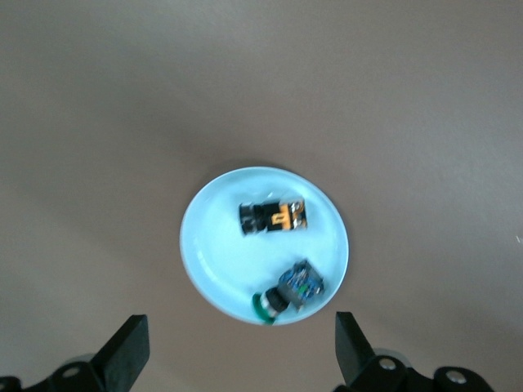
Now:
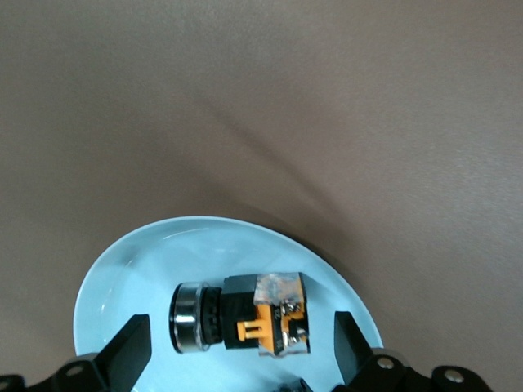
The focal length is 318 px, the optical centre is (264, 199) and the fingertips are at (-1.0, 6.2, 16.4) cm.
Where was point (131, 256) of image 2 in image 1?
[209, 196]
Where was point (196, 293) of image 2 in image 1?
[250, 207]
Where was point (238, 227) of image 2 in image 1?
[269, 172]
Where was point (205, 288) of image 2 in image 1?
[254, 205]
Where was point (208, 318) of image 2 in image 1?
[258, 216]
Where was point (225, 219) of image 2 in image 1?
[262, 167]
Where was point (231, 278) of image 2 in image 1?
[266, 201]
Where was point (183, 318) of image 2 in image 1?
[246, 217]
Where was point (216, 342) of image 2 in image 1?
[263, 228]
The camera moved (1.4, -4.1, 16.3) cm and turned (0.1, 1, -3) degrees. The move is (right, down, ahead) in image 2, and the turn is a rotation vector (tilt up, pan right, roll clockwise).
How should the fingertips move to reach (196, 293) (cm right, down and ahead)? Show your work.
Same point in image 1: (250, 207)
Lens distortion: small
Corrected for the turn = (250, 207) rotated by (-0.1, -1, 3) degrees = (244, 207)
Shift in y = 207 - 293 = -86 px
Pixels from centre = 207 - 199 = 8 px
Depth = (focal length * move down - pixels from centre * move ahead) / shift = (318 * (-4.1) - 8 * 16.3) / (-86) = (-1303.8 - 130.4) / (-86) = -1434.2 / (-86) = 16.7 cm
Right of the camera = (x - centre x) * depth / focal length = (196 - 264) * 16.7 / 318 = -3.6 cm
Down from the camera = (y - centre y) * depth / focal length = (293 - 199) * 16.7 / 318 = 4.9 cm
From the fingertips = (right, down, depth) - fingertips = (-3.6, 4.9, 16.7) - (-1.0, 6.2, 16.4) = (-2.6, -1.3, 0.3) cm
Between the fingers? maybe
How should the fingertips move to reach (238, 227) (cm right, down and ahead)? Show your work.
Same point in image 1: (269, 172)
Lens distortion: small
Corrected for the turn = (269, 172) rotated by (-0.1, -1, 3) degrees = (265, 173)
Shift in y = 173 - 227 = -54 px
Pixels from centre = 173 - 199 = -26 px
Depth = (focal length * move down - pixels from centre * move ahead) / shift = (318 * (-4.1) - (-26) * 16.3) / (-54) = (-1303.8 - (-423.8)) / (-54) = -880 / (-54) = 16.3 cm
Right of the camera = (x - centre x) * depth / focal length = (238 - 264) * 16.3 / 318 = -1.3 cm
Down from the camera = (y - centre y) * depth / focal length = (227 - 199) * 16.3 / 318 = 1.4 cm
From the fingertips = (right, down, depth) - fingertips = (-1.3, 1.4, 16.3) - (-1.0, 6.2, 16.4) = (-0.3, -4.8, -0.1) cm
Between the fingers? no
